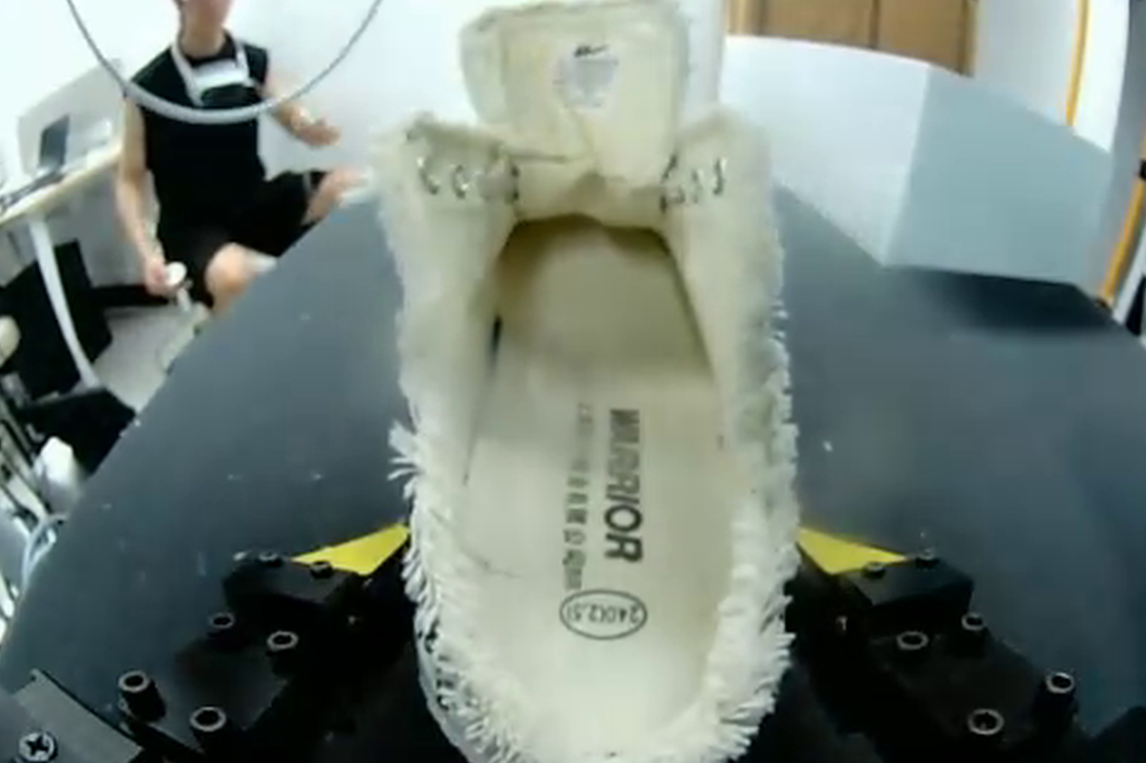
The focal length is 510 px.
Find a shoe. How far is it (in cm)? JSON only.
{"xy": [604, 262], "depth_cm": 17.8}
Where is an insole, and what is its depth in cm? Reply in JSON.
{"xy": [594, 507], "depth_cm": 11.6}
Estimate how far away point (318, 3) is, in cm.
113.3
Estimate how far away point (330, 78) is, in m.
1.282
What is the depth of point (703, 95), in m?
1.347
